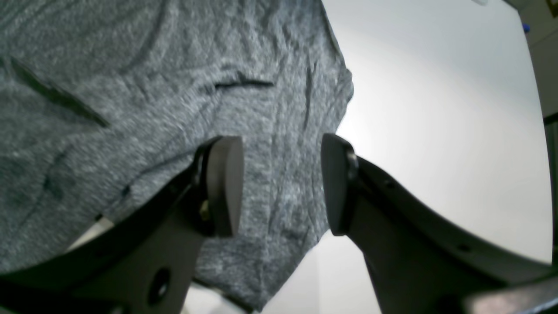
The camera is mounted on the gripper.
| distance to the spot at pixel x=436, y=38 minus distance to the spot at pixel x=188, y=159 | 145 mm |
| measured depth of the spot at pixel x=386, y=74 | 293 mm |
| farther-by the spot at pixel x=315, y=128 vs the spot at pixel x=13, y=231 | 87 mm |
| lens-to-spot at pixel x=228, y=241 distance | 188 mm |
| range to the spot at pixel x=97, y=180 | 174 mm |
